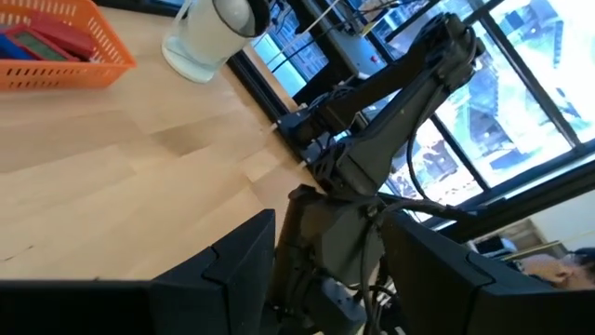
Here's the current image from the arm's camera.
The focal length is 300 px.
Estimate the distance between the camera and the point at <139, 73>. Give it in cm. Just the number.
47.8
Which of the container @ <212, 37> and the orange tray @ <56, 51> is the camera farther from?
container
What's the distance from my viewpoint to the point at <178, 129> in cm? Just the number.
47.2
